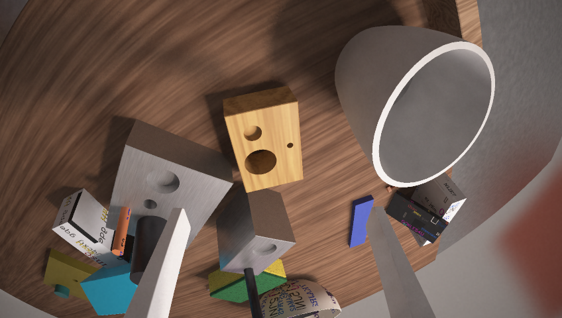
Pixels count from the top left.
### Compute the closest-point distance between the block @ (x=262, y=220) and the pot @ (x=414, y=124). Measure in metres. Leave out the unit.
0.105

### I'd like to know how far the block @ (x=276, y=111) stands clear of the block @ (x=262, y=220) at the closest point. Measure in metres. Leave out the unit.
0.013

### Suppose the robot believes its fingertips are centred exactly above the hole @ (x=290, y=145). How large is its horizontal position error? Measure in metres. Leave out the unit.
0.039

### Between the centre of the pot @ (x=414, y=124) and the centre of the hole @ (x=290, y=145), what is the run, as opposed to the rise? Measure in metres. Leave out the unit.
0.098

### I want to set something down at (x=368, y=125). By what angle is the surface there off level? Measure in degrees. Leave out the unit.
88

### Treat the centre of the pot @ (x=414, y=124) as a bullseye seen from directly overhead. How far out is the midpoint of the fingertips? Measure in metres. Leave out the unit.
0.117

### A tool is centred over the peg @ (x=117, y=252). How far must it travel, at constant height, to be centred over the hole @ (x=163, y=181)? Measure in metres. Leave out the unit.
0.054

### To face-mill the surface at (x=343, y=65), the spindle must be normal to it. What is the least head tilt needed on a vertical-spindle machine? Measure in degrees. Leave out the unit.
76

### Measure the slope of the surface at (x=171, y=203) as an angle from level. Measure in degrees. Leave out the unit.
0

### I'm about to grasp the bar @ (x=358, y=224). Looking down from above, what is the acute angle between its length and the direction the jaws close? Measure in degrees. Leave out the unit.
81

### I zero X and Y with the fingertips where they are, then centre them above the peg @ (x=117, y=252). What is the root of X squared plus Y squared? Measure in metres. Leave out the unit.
0.137

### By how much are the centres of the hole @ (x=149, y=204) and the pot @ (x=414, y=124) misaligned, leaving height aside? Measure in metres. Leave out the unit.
0.226

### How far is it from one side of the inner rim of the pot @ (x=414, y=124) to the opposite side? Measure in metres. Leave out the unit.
0.102

